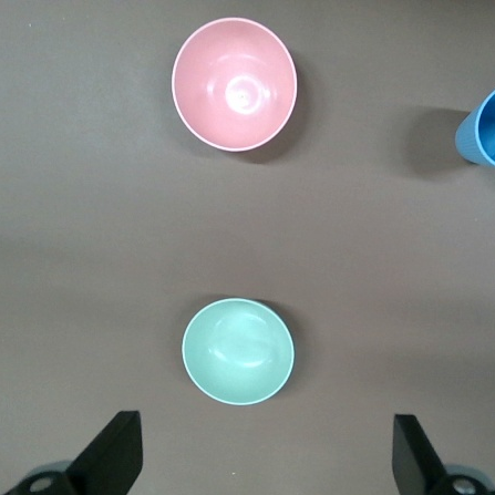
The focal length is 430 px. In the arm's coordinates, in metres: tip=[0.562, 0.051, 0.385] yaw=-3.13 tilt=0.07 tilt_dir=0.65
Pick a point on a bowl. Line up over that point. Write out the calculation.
Bowl: pixel (234, 78)
Going straight down, the gripper lands at: (304, 267)
Gap right in the image ≈ -0.079 m
Gap up in the image ≈ 0.227 m
Image right, in the arm's axes = (cos(yaw), sin(yaw)) = (cos(-3.13), sin(-3.13)) = (-1.000, -0.012)
Image up, in the arm's axes = (-sin(yaw), cos(yaw)) = (0.012, -1.000)
Move = gap right × image right + gap up × image up = -0.079 × (-1.000, -0.012) + 0.227 × (0.012, -1.000) = (0.082, -0.226) m
Goal = tip + move = (0.562, 0.051) + (0.082, -0.226) = (0.644, -0.175) m
Distance to move = √(0.082² + (-0.226)²) = 0.240 m
Lined up to begin with (within 0.02 m)? 0.240 ≥ 0.02, so no
